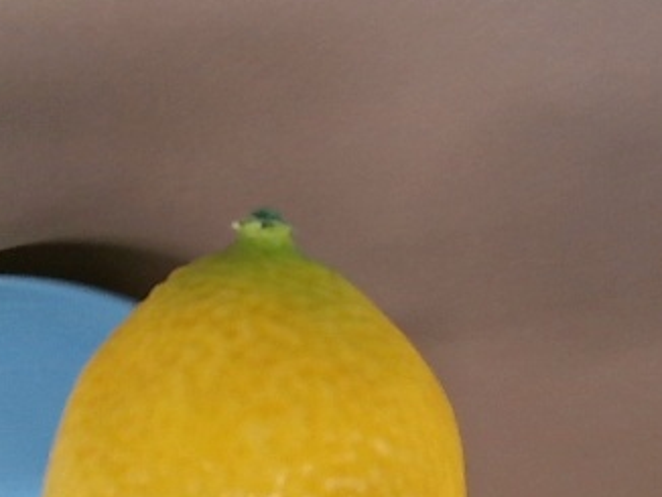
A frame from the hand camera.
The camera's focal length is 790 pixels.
pixel of the lemon - column 254, row 491
